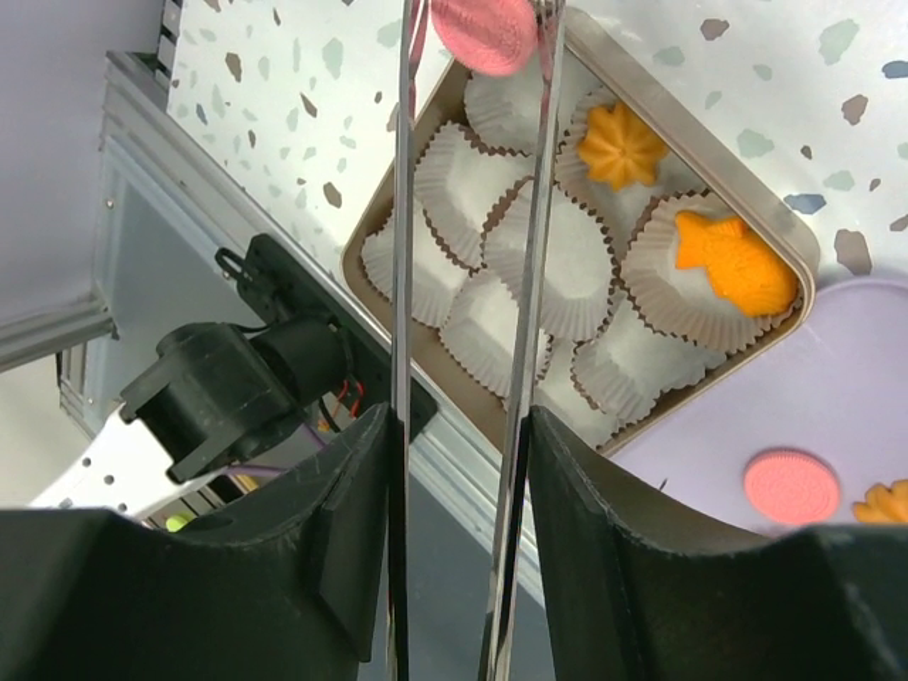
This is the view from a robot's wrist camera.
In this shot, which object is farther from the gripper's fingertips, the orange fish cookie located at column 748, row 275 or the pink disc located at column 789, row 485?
The pink disc.
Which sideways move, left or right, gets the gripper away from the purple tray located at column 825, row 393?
Left.
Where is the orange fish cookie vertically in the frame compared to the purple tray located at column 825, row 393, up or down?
Up.
